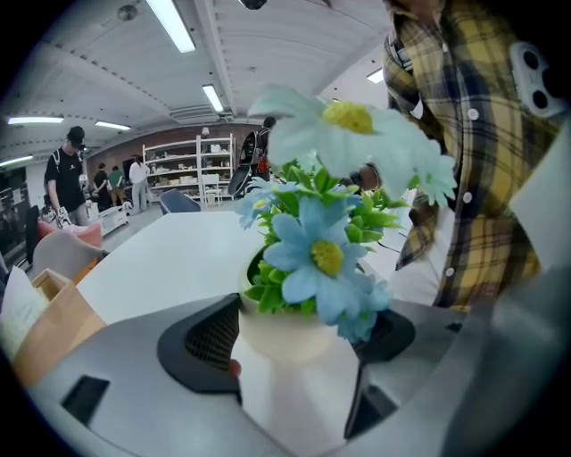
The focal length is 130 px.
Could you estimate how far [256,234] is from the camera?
0.39m

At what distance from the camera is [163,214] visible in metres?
0.55

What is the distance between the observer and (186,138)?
10.477 ft

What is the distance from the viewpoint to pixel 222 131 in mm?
3529

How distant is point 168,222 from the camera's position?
38.8 centimetres

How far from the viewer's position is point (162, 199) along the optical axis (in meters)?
0.57

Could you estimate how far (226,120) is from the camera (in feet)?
11.03
